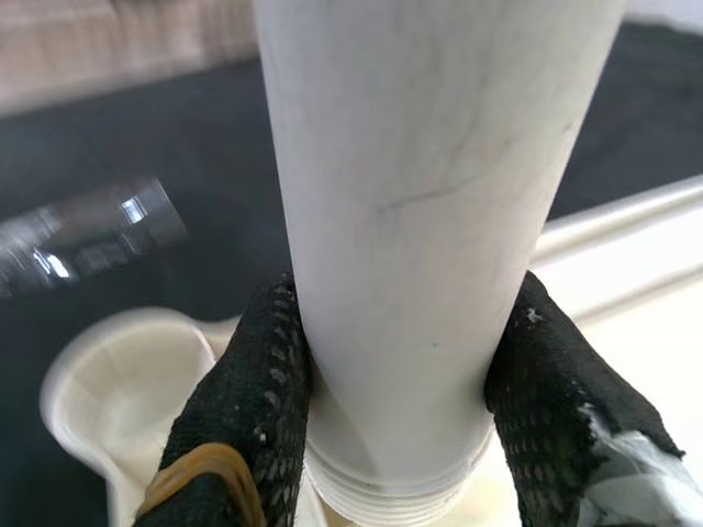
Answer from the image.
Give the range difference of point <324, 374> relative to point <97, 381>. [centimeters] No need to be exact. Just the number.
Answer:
-9
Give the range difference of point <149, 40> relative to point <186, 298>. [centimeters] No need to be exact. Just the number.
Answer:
43
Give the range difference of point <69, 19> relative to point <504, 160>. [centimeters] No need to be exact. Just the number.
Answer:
55
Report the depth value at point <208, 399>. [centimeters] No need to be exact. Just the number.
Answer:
6
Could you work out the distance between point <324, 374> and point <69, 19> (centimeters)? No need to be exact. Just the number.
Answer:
74
